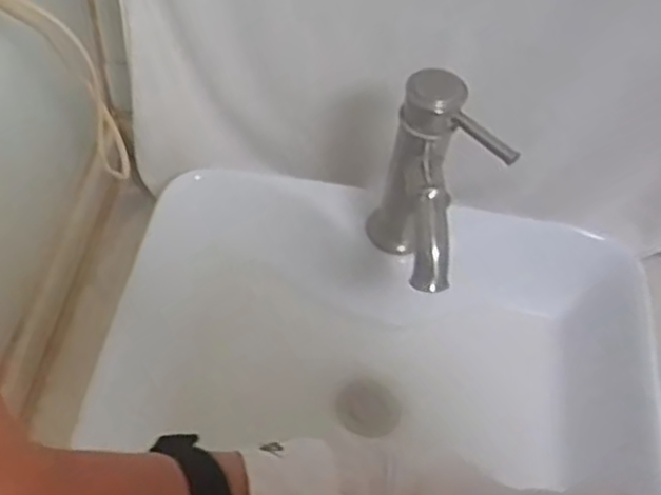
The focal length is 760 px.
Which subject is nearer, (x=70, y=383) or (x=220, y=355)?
(x=220, y=355)

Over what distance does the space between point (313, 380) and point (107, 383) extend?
0.684 ft

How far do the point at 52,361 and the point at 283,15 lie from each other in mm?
430

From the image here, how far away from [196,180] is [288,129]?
0.156 metres

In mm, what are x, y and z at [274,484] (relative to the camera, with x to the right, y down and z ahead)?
(-26, 108, 341)

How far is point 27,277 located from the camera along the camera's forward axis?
698 millimetres

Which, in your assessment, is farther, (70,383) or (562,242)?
(70,383)

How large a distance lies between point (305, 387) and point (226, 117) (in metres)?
0.307

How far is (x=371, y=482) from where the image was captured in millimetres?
362

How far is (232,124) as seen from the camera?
2.758 ft

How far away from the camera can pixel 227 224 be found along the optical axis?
75.3 centimetres

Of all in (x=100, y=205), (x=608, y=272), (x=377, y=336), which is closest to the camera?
(x=608, y=272)

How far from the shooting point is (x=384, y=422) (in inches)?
29.38

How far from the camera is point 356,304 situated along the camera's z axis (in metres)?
0.789

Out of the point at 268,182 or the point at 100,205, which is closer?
the point at 268,182

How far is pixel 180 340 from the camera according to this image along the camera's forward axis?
71.4cm

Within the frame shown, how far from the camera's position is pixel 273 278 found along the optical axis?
76.2 cm

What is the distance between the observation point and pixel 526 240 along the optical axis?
2.445ft

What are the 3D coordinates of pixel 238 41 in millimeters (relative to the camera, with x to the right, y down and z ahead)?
(-92, -205, 755)

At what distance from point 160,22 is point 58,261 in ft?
0.880

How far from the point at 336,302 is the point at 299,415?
0.121 metres

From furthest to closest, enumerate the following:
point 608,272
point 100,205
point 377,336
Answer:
1. point 100,205
2. point 377,336
3. point 608,272

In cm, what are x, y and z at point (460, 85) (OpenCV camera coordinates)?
(9.8, -12.4, 60.1)
